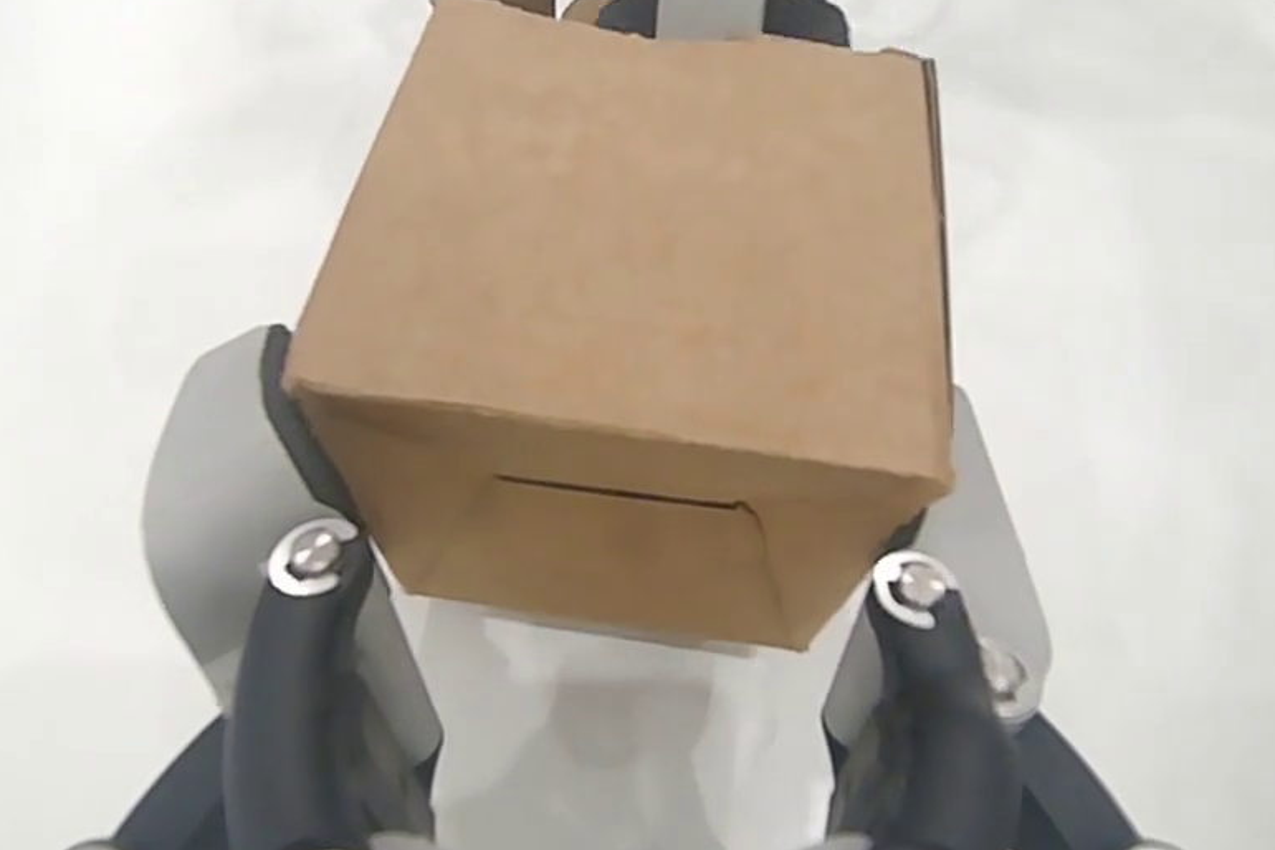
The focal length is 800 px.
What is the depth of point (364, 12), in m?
0.27
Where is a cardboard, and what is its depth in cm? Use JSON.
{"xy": [622, 348], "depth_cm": 9.8}
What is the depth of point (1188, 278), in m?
0.24
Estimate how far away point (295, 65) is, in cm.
25.5
